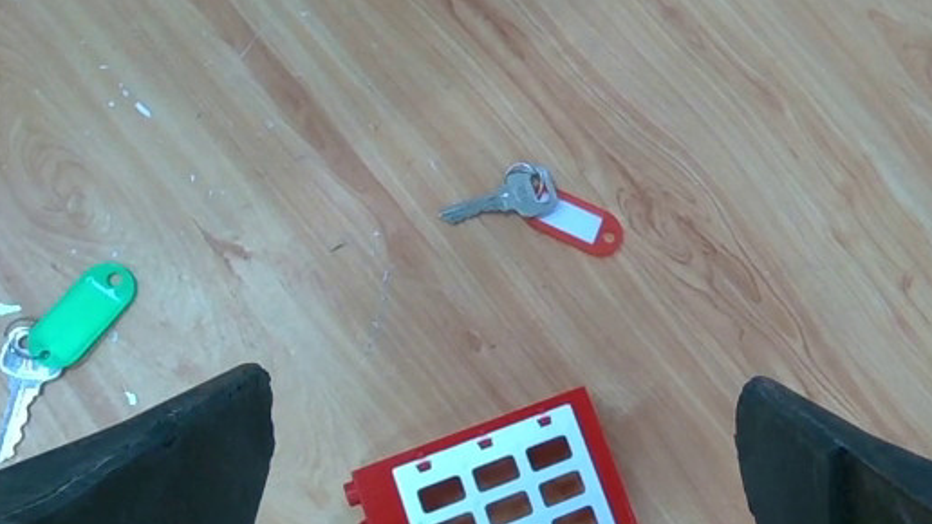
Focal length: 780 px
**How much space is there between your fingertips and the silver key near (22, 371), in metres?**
0.253 m

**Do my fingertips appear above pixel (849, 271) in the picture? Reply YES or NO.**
NO

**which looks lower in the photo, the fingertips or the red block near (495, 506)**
the red block near (495, 506)

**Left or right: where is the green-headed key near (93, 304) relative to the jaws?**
left

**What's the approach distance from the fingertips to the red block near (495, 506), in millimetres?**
46 mm

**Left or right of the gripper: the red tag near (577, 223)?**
right

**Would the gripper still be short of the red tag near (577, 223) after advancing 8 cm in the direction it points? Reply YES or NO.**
YES

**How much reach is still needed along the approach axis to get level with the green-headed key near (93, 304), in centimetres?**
11.6 cm

